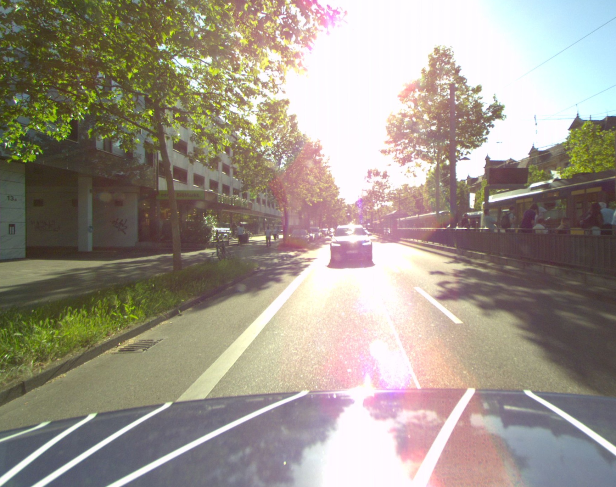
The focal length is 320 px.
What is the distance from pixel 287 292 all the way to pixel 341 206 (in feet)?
157

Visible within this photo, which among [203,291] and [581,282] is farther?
[203,291]

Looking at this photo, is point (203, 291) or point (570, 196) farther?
point (570, 196)

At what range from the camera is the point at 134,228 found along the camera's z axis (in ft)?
80.5

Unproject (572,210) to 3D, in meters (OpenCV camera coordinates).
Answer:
(10.71, -1.29, 11.29)

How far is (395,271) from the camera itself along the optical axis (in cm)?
1142

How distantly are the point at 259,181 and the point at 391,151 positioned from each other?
13279 mm

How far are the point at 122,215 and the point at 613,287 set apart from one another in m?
26.6

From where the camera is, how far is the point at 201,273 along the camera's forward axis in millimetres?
9932

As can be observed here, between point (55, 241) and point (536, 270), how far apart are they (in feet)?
93.6

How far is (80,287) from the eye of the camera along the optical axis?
10.0 m

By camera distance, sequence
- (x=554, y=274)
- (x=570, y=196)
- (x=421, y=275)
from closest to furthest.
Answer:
(x=554, y=274) → (x=421, y=275) → (x=570, y=196)

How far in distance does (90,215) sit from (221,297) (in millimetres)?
15657

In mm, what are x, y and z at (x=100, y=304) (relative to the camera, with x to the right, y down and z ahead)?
(-3527, 1054, 6470)

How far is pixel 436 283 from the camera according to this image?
882 centimetres

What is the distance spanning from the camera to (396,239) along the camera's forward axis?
32161mm

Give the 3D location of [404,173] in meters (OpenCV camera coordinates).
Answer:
(7.79, -5.56, 24.40)

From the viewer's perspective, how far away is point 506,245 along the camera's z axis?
9714 mm

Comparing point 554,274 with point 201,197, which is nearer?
point 554,274

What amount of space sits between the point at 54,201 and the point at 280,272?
20265mm

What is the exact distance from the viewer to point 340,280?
1015 cm

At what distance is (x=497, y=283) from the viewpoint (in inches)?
322

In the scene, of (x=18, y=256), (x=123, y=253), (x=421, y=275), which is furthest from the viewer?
(x=123, y=253)
